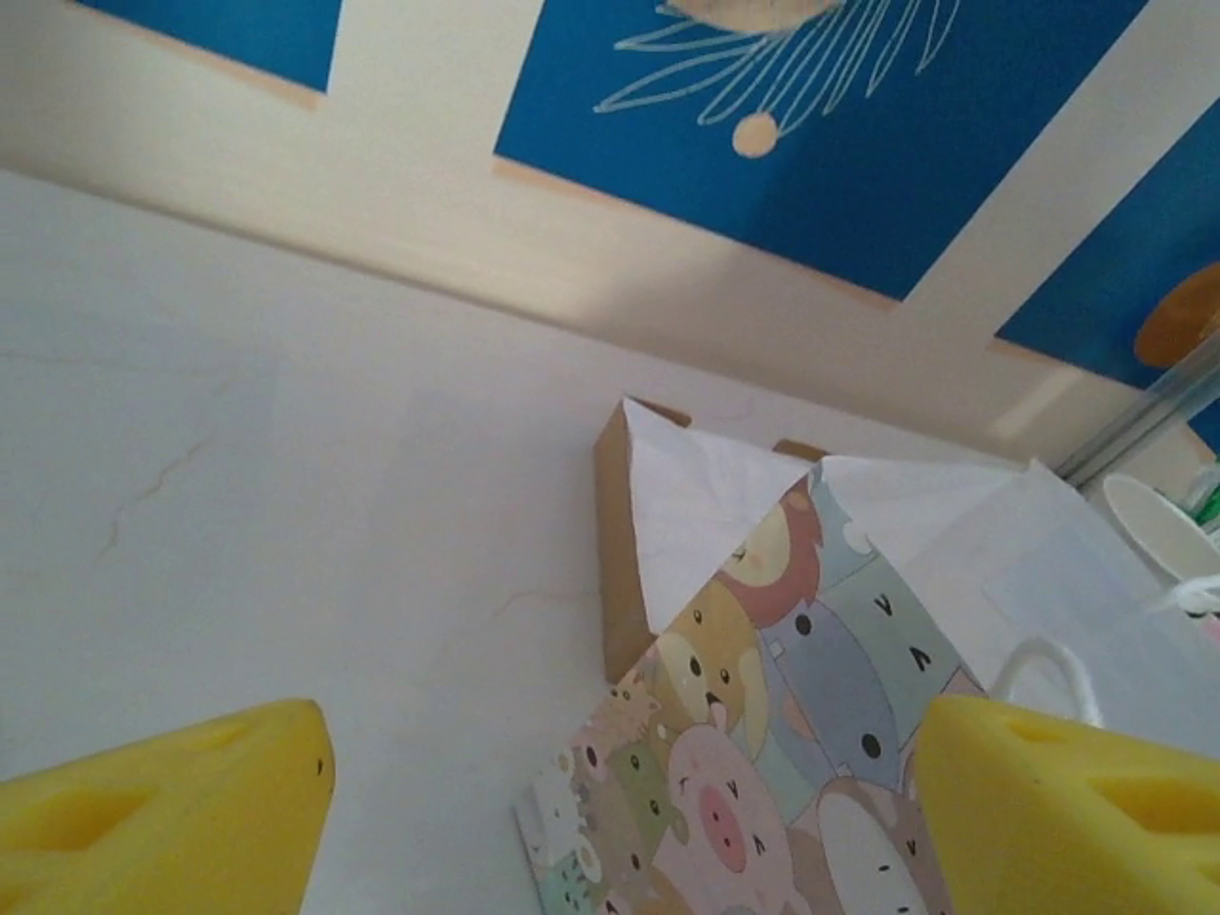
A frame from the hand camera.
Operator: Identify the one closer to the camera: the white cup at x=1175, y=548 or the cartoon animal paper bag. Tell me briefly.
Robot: The cartoon animal paper bag is in front.
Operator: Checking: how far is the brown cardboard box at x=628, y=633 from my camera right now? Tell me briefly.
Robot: I'd estimate 17 inches.
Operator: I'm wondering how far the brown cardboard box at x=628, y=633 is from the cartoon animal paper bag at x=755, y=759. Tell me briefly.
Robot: About 8 inches.
